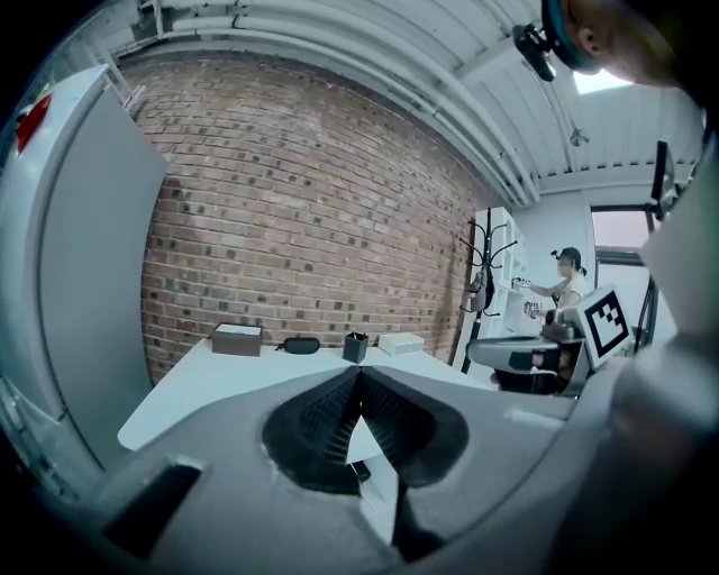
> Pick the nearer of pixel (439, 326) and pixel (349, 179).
Pixel (349, 179).
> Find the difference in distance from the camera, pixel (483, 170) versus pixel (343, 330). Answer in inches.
22.0 in.
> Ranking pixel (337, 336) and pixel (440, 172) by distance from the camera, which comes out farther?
Pixel (440, 172).
